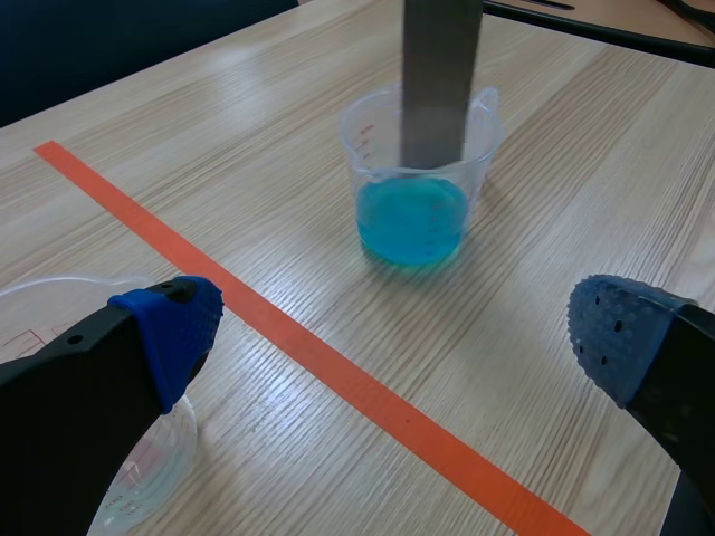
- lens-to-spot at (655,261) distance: 290 mm
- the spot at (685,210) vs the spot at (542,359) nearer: the spot at (542,359)
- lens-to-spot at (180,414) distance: 218 mm
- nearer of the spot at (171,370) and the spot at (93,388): the spot at (93,388)
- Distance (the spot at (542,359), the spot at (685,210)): 184 mm
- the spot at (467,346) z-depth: 252 mm
